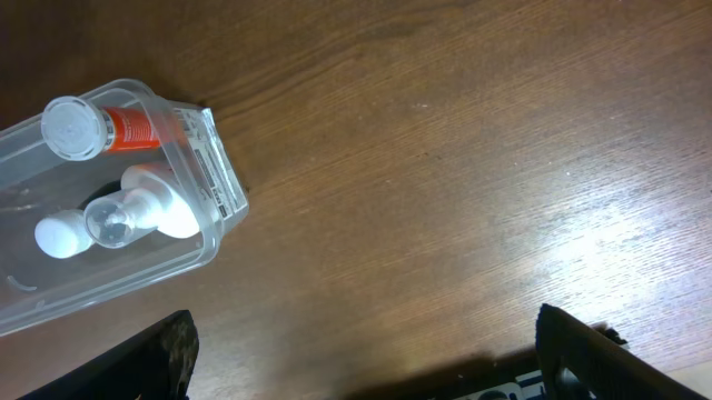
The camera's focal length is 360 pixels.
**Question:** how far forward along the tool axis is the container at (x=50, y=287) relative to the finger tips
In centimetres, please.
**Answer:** 23.6 centimetres

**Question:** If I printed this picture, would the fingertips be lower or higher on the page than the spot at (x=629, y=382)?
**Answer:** higher

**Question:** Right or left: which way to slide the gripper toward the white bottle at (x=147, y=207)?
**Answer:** left

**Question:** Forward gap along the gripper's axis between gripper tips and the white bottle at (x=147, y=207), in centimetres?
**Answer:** 12.5 centimetres

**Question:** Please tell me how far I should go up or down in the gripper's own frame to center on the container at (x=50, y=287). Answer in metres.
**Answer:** 0.175 metres down

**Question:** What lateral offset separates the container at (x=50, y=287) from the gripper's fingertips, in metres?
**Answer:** 0.326 metres left

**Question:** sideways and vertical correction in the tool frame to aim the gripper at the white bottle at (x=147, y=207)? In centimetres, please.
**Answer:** 12.6 centimetres left; 2.5 centimetres down

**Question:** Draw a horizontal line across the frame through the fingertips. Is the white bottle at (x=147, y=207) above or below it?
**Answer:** above

